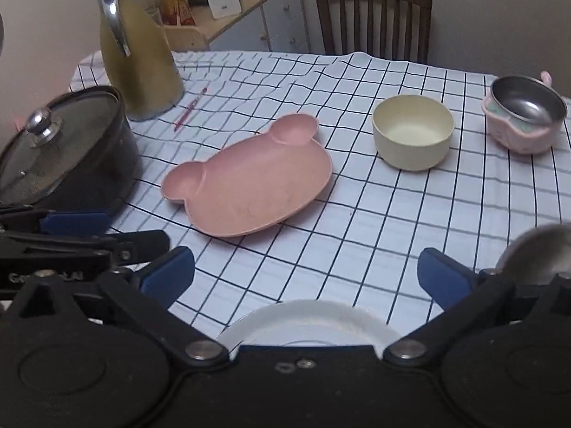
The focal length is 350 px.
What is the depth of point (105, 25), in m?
0.499
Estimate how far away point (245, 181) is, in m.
0.471
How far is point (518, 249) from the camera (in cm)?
28.7
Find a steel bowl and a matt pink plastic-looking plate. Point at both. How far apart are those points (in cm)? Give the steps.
Steel bowl: at (528, 107), depth ~ 45.8 cm
Matt pink plastic-looking plate: at (252, 176), depth ~ 47.5 cm
Gap in the image plane ~ 43.7 cm
Depth gap = 47.5 - 45.8 = 1.7 cm
Straight-line distance = sqrt(gap in the image plane**2 + depth gap**2) = sqrt(43.7**2 + 1.7**2) = 43.7 cm
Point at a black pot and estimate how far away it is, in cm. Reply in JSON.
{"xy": [68, 155], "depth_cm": 38.0}
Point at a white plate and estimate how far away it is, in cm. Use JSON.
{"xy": [310, 322], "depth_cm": 30.9}
